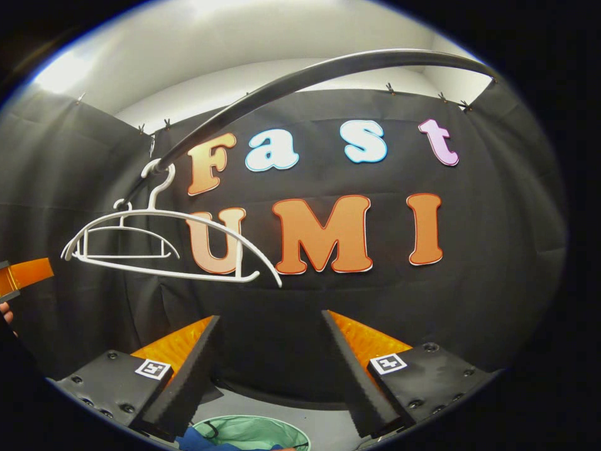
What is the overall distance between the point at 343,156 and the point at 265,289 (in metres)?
0.678

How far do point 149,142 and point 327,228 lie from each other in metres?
1.023

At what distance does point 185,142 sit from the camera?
0.187 meters

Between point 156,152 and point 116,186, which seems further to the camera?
point 156,152

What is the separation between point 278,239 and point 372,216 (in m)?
0.375

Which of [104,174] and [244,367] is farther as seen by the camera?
[244,367]

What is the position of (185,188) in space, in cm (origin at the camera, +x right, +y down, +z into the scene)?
(-54.0, -20.8, 83.7)

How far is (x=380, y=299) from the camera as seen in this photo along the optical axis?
0.698 meters

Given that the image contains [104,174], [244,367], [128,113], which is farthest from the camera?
[128,113]

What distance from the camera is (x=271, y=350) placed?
0.731 metres

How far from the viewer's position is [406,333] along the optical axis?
658 mm

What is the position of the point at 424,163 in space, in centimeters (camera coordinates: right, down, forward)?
(55.2, -30.2, 71.4)

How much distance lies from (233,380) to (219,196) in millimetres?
1099

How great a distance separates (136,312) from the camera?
2.075ft

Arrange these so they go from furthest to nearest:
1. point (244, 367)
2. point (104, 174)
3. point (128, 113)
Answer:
point (128, 113) → point (244, 367) → point (104, 174)

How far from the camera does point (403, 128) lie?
73.5 cm

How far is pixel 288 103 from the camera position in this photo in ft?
2.669

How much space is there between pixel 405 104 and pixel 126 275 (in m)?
1.659

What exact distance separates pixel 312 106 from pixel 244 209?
634mm

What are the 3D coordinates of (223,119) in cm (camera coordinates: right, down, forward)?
(-6.7, -11.4, 15.4)

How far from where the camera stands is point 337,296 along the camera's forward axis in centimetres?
72.2

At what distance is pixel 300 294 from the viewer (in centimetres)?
74.1

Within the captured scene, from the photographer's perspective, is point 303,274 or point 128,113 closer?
point 303,274
